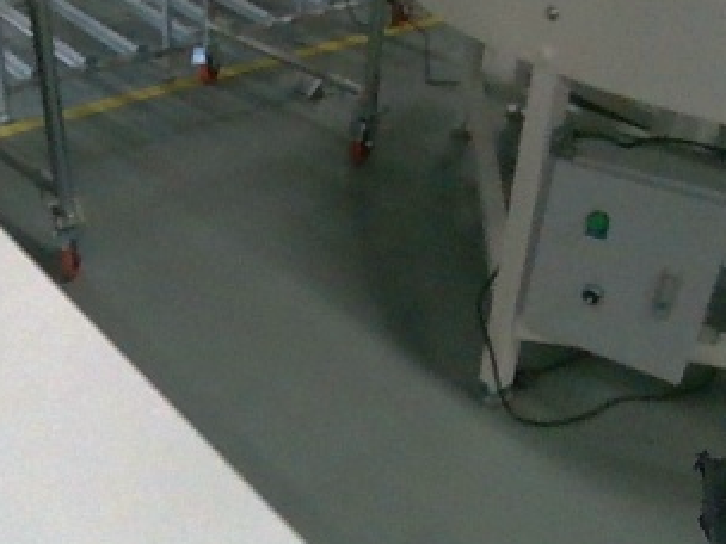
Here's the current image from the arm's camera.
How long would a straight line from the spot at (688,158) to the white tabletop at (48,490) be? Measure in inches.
Somewhere around 49.2 inches.
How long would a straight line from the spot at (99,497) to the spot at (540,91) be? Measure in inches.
Somewhere around 44.9 inches.
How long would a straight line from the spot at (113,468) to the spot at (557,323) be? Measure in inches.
Somewhere around 48.2 inches.
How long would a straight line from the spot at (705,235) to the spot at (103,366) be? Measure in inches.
Somewhere around 43.5 inches.
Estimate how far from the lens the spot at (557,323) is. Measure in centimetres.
Approximately 160.0 centimetres.
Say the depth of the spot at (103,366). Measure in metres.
Maybe 0.517 metres.
